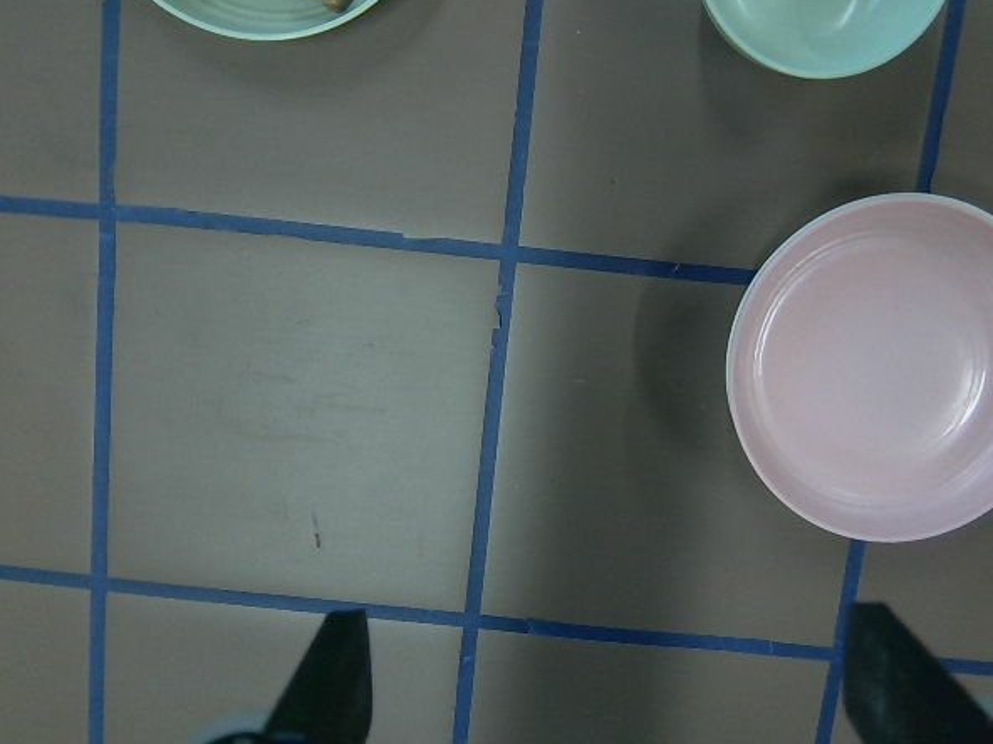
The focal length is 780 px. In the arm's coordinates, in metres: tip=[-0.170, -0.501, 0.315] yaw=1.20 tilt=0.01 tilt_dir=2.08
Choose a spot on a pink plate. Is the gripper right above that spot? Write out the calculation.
Pink plate: at (896, 354)
Going straight down, the gripper lands at: (561, 382)
Gap right in the picture ≈ 0.206 m
Gap up in the picture ≈ 0.014 m
Picture right, in the arm's axes = (cos(yaw), sin(yaw)) = (cos(1.20), sin(1.20)) = (0.362, 0.932)
Picture up, in the arm's axes = (-sin(yaw), cos(yaw)) = (-0.932, 0.362)
Move = gap right × picture right + gap up × picture up = 0.206 × (0.362, 0.932) + 0.014 × (-0.932, 0.362) = (0.062, 0.197) m
Target = tip + move = (-0.170, -0.501) + (0.062, 0.197) = (-0.108, -0.304) m
Length of the move = √(0.062² + 0.197²) = 0.207 m
Lined up (within 0.02 m)? 0.207 ≥ 0.02, so no
